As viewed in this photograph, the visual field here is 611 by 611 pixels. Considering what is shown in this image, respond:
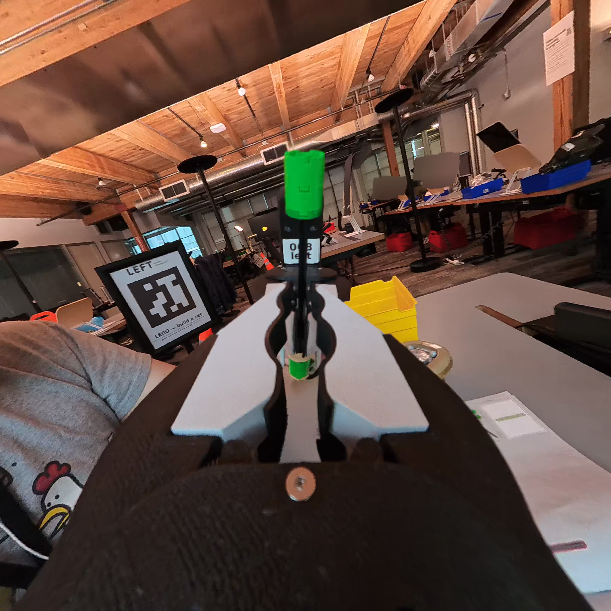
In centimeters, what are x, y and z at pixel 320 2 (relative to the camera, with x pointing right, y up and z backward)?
(12.5, 251.2, -212.6)

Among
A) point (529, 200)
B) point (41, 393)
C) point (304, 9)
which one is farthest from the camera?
point (304, 9)

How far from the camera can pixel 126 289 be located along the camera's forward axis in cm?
75.7

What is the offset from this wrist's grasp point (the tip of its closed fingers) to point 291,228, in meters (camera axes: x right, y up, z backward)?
(-0.013, 0.064, -0.106)

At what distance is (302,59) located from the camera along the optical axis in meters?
4.215

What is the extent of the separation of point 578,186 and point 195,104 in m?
4.599

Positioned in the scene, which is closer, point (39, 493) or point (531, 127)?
point (39, 493)

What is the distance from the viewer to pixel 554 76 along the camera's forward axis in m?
2.399

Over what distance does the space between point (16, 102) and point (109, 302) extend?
2.788 meters

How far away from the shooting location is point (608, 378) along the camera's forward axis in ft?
1.065

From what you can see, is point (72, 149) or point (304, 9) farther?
point (72, 149)

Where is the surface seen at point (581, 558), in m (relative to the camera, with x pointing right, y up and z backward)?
(0.199, -0.183, -0.185)

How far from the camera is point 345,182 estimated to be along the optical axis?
214.2 cm

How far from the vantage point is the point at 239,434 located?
0.214ft

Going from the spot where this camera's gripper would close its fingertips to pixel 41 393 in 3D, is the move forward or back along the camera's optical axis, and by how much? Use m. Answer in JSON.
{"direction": "forward", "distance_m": 0.151}

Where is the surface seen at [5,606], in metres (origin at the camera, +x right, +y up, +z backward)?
(-0.252, -0.253, -0.215)

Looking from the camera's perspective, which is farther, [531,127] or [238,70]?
[531,127]

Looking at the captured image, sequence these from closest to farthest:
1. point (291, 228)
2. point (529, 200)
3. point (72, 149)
point (291, 228)
point (529, 200)
point (72, 149)

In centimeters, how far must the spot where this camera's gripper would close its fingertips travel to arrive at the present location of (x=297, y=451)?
31.5

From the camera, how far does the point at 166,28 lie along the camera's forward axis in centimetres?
221.1

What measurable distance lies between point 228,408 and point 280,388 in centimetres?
1.5

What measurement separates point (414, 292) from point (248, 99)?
4887 mm

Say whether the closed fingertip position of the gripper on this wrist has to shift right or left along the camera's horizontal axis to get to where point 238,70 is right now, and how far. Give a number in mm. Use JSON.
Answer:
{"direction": "left", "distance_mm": 602}

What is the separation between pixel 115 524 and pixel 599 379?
0.497 m

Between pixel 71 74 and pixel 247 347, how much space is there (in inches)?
148.21

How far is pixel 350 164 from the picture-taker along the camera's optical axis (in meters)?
1.947

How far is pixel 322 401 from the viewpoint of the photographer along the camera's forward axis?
0.238 feet
